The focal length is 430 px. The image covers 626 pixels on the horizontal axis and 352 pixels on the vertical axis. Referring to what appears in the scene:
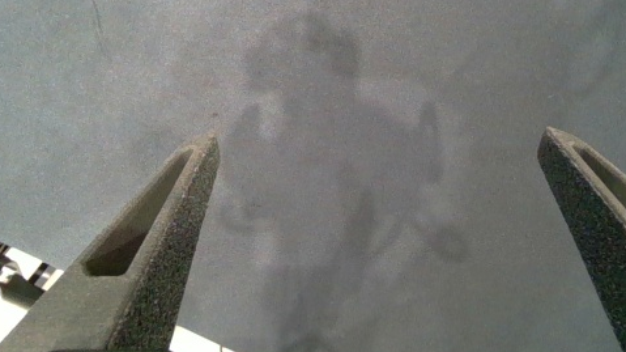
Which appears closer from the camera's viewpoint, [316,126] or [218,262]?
[316,126]

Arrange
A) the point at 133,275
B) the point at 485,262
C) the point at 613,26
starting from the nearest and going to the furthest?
1. the point at 133,275
2. the point at 613,26
3. the point at 485,262

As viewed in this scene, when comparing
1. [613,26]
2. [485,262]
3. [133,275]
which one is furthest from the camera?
[485,262]

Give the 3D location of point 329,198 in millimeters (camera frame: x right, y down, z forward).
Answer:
(11, 14, 265)

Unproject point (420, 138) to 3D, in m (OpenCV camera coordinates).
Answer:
(0.065, -0.023, 0.252)

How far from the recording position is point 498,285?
284 millimetres

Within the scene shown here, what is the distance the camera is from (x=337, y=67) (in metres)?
0.239

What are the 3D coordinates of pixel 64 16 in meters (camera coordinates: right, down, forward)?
(-0.132, -0.085, 0.232)

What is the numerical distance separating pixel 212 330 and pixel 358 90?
0.188 metres

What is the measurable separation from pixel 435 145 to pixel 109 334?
217 millimetres

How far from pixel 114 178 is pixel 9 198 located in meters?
0.064

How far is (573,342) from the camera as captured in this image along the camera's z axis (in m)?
0.298

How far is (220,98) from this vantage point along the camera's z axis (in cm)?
24.5

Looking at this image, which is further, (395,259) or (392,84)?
(395,259)

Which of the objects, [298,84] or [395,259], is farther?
[395,259]

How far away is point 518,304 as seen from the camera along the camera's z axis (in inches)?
11.35

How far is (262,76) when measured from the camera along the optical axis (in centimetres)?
24.1

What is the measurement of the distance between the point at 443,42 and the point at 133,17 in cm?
17.0

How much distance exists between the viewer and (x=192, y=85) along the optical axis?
243 mm

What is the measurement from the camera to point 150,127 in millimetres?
251

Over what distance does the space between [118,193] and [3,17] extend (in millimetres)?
109

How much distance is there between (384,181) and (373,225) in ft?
0.101

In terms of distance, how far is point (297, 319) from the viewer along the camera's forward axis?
0.293 m
